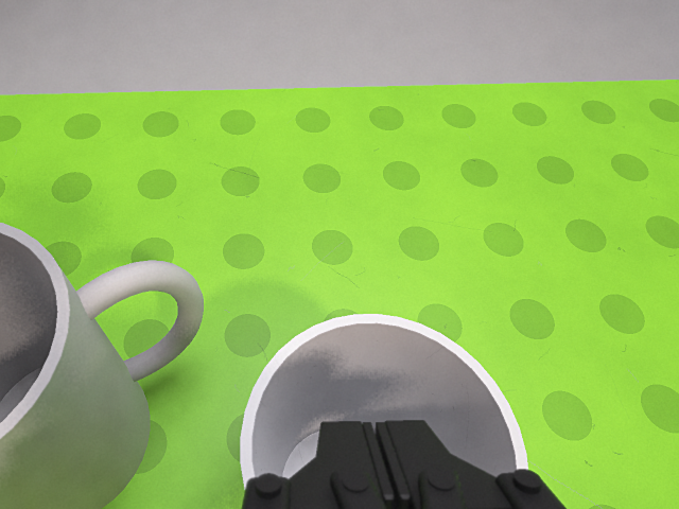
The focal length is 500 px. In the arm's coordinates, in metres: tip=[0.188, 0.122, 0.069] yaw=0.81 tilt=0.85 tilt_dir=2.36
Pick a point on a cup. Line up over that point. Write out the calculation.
Cup: pixel (373, 389)
Where the gripper would land if it went straight down: (318, 495)
Error right in the image ~ 0.018 m
Error up in the image ~ 0.031 m
Image right, in the arm's axes = (cos(yaw), sin(yaw)) = (cos(0.81), sin(0.81)) = (0.689, 0.724)
Image up, in the arm's axes = (-sin(yaw), cos(yaw)) = (-0.724, 0.689)
Move = error right * image right + error up * image up = 0.018 * (0.689, 0.724) + 0.031 * (-0.724, 0.689) = (-0.010, 0.034) m
Goal = tip + move = (0.188, 0.122) + (-0.010, 0.034) = (0.178, 0.156) m
Distance to move = sqrt((-0.010)**2 + 0.034**2) = 0.035 m
Lined up to begin with (within 0.02 m)? 0.035 >= 0.02, so no
